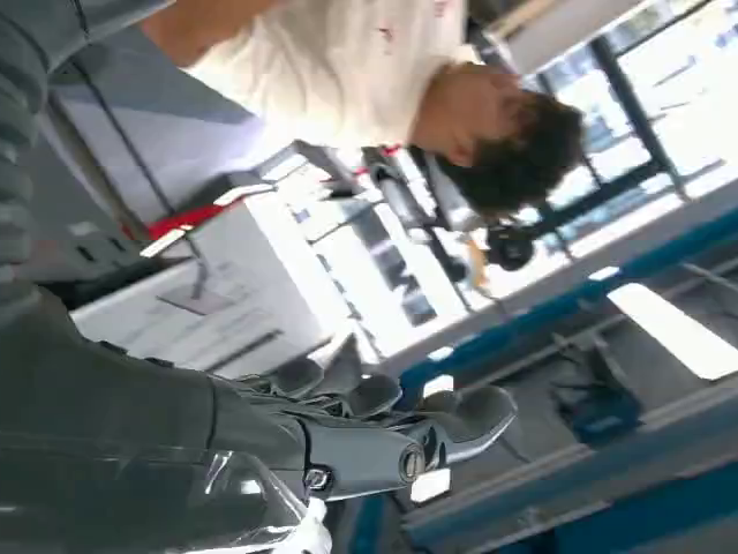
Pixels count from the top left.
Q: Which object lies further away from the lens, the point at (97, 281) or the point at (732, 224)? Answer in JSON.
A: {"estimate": "point at (732, 224)"}
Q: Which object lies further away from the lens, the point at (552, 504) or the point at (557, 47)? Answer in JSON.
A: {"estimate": "point at (557, 47)"}
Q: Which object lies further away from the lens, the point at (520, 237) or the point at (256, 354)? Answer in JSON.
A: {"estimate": "point at (256, 354)"}
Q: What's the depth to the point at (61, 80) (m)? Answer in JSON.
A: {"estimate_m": 2.12}
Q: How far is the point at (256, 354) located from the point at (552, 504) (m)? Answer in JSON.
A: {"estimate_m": 4.14}
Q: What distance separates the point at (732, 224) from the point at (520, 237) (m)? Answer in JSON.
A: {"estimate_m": 2.59}
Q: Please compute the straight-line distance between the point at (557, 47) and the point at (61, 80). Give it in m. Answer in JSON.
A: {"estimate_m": 2.42}
